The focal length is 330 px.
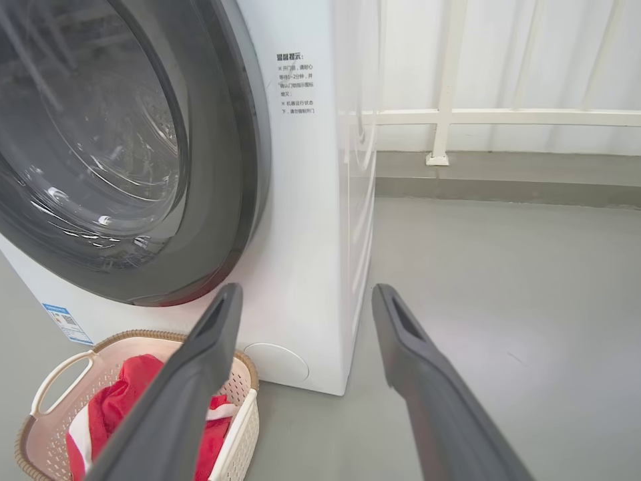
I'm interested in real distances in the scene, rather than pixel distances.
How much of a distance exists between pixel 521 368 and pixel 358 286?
0.310 meters

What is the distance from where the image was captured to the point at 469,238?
93.0cm

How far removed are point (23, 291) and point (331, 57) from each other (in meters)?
1.040

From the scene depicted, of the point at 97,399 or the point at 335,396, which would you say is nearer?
the point at 97,399

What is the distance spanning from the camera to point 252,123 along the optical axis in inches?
10.44

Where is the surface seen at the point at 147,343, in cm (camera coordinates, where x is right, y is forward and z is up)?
(-28.1, 50.9, -16.7)

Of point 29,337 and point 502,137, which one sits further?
point 502,137

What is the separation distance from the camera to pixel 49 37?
334mm

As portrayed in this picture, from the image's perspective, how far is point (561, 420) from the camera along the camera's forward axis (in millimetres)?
505

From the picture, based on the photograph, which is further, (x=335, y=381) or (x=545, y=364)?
(x=545, y=364)

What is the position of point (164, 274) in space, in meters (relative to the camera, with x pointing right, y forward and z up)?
(-0.197, 0.398, -0.044)

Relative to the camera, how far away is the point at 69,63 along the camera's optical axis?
354 millimetres

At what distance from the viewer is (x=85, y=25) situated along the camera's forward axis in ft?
1.014

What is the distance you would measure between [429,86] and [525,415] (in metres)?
0.988

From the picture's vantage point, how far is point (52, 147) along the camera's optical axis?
43.8cm

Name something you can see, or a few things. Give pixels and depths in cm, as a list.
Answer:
- low grey kerb (537, 177): 107.1 cm
- white railing (537, 118): 106.5 cm

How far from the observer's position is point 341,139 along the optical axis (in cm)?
31.2

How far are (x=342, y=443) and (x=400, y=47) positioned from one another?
1.120 m
